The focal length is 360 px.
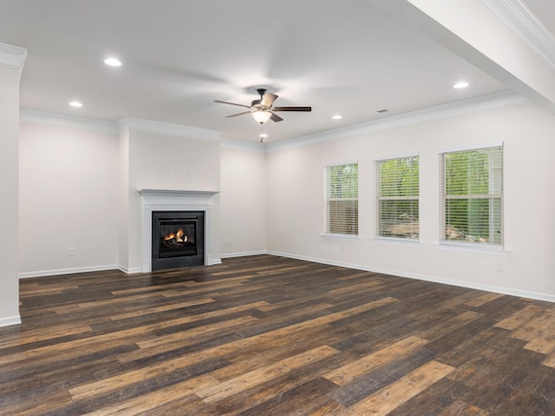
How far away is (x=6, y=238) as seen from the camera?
3.50 m

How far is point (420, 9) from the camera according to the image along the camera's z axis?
1939mm

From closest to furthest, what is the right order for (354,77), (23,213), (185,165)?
1. (354,77)
2. (23,213)
3. (185,165)

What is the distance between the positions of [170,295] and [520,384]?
3.83 metres

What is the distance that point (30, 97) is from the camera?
508 cm

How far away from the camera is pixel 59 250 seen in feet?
19.9

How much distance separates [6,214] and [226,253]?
5.04 m

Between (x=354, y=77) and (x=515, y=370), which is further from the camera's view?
(x=354, y=77)

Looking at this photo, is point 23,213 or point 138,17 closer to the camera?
point 138,17

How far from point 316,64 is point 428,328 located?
2.98 m

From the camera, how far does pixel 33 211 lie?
5.80m

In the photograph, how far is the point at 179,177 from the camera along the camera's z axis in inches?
273

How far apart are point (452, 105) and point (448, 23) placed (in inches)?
142

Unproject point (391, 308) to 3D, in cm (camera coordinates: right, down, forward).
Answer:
(133, 117, 418)

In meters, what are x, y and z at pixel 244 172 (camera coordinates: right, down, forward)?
(-0.79, -0.83, 8.47)

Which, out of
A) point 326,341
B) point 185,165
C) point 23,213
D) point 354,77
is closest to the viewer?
point 326,341

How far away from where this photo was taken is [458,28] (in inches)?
90.1

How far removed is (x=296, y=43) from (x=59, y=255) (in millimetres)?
5297

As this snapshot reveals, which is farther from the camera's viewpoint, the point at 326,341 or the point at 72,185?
the point at 72,185

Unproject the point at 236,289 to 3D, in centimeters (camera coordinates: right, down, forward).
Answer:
(-59, 117, 507)

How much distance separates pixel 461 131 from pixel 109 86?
16.4 feet

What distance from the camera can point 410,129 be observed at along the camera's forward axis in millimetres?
5996

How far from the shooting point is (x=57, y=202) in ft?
19.8
